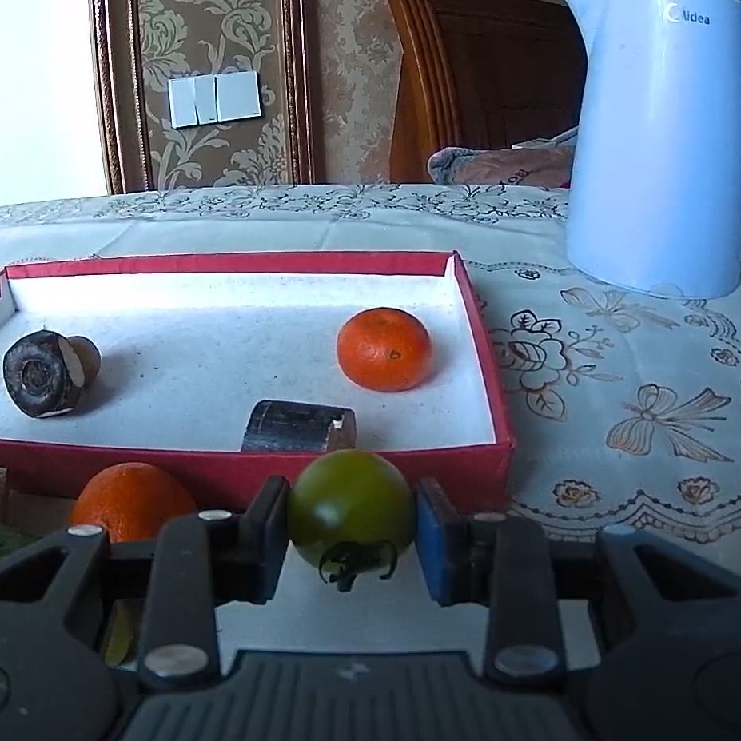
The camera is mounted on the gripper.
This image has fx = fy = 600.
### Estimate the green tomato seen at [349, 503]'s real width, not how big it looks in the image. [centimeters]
Around 2.9 cm, I'd say.

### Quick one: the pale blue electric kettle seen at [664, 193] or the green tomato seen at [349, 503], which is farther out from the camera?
The pale blue electric kettle, by depth.

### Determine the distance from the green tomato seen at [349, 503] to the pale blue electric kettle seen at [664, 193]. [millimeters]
Around 352 mm, point to point.

